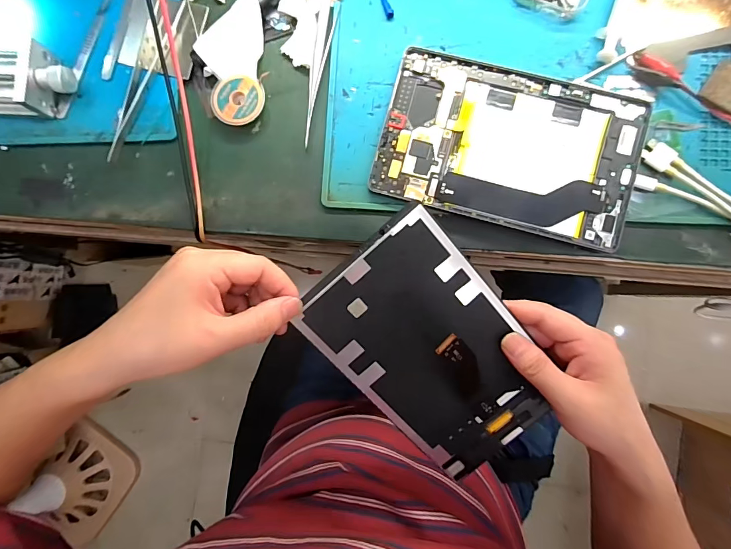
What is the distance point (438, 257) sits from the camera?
0.28 meters

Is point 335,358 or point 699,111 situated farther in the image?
point 699,111

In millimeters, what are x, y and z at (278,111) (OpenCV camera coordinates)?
(-76, -143, 341)

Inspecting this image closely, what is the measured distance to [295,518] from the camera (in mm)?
321

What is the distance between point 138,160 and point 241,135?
9.4 cm

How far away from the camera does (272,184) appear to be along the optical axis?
13.32 inches

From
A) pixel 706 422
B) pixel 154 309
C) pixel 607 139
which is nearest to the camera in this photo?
pixel 154 309

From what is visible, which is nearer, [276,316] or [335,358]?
[276,316]

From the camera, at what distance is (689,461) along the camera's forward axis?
95.9 cm

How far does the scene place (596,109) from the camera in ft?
1.03

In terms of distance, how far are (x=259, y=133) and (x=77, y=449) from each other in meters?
1.18

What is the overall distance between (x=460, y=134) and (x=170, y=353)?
273 mm

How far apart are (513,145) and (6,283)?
1209 mm

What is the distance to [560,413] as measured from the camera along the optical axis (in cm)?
26.3

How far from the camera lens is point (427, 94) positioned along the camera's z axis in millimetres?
329

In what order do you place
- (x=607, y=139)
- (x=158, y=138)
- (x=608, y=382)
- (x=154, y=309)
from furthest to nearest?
(x=158, y=138)
(x=607, y=139)
(x=608, y=382)
(x=154, y=309)

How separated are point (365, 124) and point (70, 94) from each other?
267mm

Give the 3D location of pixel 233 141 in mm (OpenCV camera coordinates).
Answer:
(-116, -117, 341)

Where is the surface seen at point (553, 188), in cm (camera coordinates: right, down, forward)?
(15.4, -7.0, 31.3)

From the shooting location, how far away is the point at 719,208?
30.3cm

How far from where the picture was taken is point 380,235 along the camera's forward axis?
26.7cm

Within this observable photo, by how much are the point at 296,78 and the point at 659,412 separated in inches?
49.37

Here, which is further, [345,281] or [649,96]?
[649,96]
